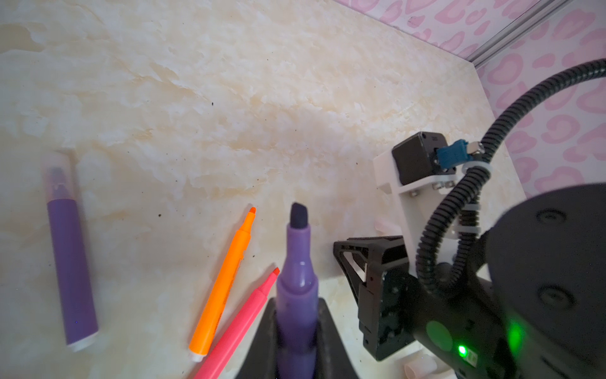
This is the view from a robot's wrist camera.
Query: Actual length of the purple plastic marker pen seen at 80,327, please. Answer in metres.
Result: 0.140m
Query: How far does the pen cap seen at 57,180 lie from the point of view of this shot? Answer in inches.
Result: 6.4in
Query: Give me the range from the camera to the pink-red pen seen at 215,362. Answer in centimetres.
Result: 16.6cm
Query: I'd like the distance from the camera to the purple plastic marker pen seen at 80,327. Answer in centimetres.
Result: 14.3cm
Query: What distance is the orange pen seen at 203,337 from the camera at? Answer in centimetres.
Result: 16.5cm
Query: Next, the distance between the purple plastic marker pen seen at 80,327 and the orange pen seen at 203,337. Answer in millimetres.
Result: 79mm
